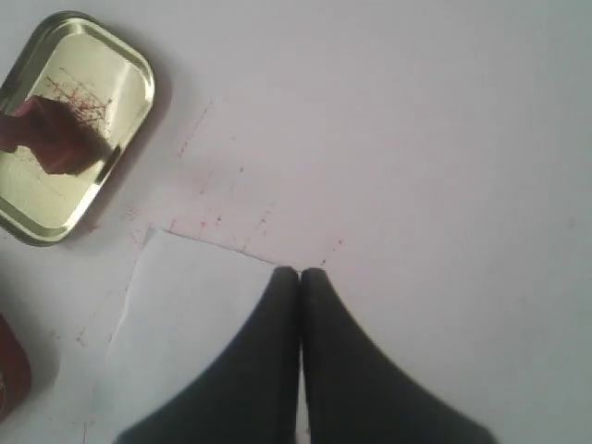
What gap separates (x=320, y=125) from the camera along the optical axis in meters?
0.261

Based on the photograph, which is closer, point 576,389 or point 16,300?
point 576,389

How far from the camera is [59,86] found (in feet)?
0.923

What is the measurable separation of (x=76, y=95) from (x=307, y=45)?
0.470ft

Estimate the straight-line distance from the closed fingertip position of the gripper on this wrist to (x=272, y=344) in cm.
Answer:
3.3

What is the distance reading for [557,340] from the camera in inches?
9.54

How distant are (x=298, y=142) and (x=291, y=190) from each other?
2.7cm

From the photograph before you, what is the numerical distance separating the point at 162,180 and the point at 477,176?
18.0 centimetres

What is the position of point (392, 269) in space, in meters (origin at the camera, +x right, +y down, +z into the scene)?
(0.054, 0.038, 0.254)

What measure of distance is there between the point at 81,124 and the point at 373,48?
179 millimetres

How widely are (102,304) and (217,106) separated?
13.8 centimetres

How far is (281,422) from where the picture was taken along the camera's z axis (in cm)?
8.1

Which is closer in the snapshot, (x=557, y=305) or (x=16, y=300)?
(x=557, y=305)

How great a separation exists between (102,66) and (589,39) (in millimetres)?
275

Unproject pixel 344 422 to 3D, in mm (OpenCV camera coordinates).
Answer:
(7, 29, 61)

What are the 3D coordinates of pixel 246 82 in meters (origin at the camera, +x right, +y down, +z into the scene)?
(-0.028, -0.069, 0.266)

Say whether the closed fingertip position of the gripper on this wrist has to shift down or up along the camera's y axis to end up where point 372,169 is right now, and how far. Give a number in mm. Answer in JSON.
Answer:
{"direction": "up", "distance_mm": 50}

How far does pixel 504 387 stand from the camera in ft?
0.803

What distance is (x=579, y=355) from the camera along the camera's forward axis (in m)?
0.241

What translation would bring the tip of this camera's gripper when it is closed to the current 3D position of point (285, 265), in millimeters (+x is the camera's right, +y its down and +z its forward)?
(-5, 5, 142)

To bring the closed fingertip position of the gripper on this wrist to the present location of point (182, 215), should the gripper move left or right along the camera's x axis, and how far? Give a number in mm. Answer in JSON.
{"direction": "left", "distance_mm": 66}

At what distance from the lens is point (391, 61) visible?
10.12 inches

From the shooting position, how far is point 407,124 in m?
0.255

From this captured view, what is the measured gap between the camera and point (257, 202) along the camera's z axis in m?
0.265
